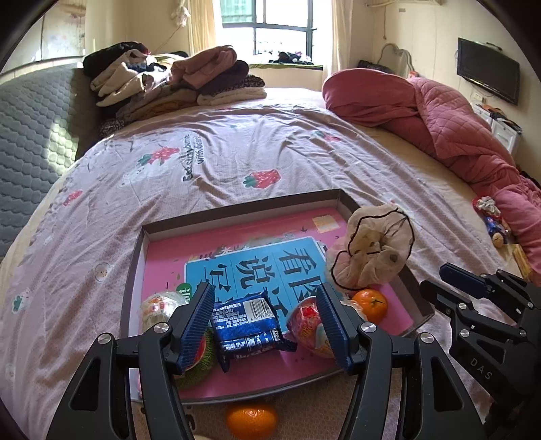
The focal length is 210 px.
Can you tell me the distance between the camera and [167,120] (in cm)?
65.9

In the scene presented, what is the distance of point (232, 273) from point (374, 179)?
0.329 m

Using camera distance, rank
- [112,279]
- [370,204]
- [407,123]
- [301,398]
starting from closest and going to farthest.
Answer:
[301,398] → [112,279] → [370,204] → [407,123]

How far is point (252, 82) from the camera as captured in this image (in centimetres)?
95.2

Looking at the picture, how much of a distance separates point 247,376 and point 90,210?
1.398ft

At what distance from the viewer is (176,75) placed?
0.830 metres

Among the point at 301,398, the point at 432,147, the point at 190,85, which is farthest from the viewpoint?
the point at 190,85

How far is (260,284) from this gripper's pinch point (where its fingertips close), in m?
0.094

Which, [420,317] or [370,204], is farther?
[370,204]

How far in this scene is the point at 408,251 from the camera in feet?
0.587

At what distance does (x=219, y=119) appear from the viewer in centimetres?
62.6

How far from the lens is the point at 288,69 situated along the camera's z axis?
2.106 m

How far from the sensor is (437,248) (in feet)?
0.789

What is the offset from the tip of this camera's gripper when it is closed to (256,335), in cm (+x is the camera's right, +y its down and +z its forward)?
(-0.8, 4.8, 2.3)

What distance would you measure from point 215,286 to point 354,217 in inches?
6.74

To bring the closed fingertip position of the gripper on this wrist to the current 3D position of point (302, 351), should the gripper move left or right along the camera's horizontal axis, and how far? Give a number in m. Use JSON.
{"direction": "right", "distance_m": 0.033}

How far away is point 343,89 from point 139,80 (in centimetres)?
98.8

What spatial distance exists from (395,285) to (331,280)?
8.0 centimetres

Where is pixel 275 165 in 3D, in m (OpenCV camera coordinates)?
(0.016, -0.136, 0.410)

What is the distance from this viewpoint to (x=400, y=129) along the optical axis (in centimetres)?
58.2

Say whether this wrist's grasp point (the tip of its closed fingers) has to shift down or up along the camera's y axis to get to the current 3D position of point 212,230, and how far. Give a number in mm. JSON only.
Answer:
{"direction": "up", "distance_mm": 37}

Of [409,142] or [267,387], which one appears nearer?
[267,387]

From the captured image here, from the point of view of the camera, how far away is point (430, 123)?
1.469 ft

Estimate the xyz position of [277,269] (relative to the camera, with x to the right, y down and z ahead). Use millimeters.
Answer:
(12, 43, 235)

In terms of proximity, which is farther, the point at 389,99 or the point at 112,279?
the point at 389,99

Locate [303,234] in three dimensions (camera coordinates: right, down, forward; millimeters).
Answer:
(47, 2, 274)

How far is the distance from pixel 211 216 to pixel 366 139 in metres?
0.477
